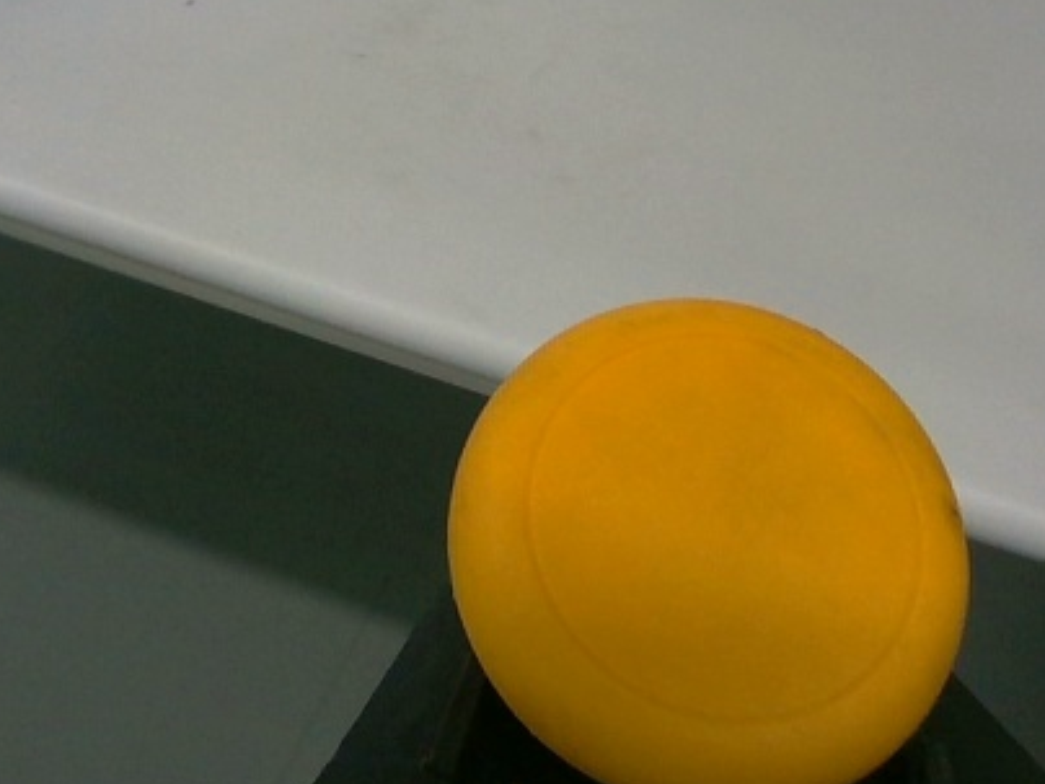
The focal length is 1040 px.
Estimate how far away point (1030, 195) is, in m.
0.512
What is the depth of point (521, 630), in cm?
6.9
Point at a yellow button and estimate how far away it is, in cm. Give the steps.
Pixel: (712, 557)
Opposite edges: (451, 556), (966, 556)
Span in pixels = 966 − 451 = 515 px
Physical span ≈ 3.6 cm
Depth = focal length × physical span ÷ span in pixels = 1040 × 3.6 ÷ 515 = 7.3 cm
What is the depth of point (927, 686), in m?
0.070
